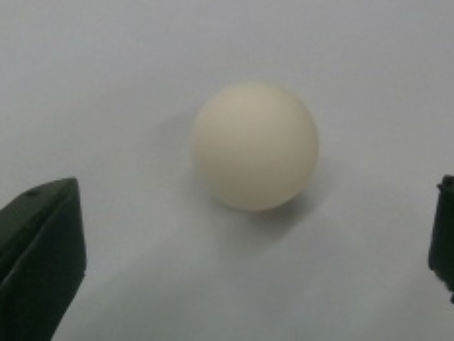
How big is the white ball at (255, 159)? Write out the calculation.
Actual size: about 3.8 cm
Edges: (255, 83), (255, 210)
Size in pixels = 210 - 83 = 127 px
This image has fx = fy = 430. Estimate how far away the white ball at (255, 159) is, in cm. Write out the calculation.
Distance = focal length * actual size / size in pixels = 430 * 3.8 / 127 = 12.9 cm
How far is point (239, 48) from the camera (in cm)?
19.1
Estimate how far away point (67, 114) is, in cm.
15.8
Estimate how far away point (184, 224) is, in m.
0.14
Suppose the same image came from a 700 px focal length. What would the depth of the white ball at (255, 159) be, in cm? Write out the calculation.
Distance = focal length * actual size / size in pixels = 700 * 3.8 / 127 = 20.9 cm
